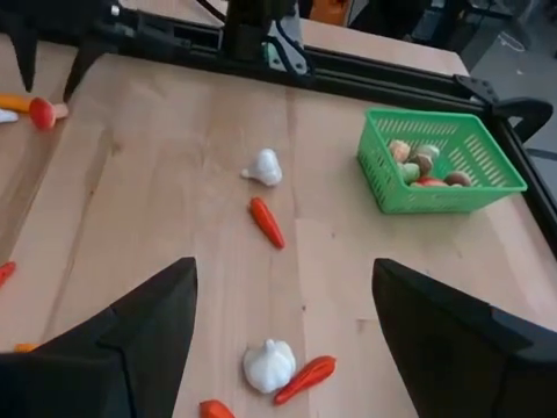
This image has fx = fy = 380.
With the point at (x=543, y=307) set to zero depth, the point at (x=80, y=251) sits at -10.2 centimetres.
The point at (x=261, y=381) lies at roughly 25.7 centimetres from the camera.
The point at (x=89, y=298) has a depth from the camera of 27.2 centimetres.
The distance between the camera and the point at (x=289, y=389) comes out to 26.8 centimetres.
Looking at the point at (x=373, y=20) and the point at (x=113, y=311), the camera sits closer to the point at (x=113, y=311).
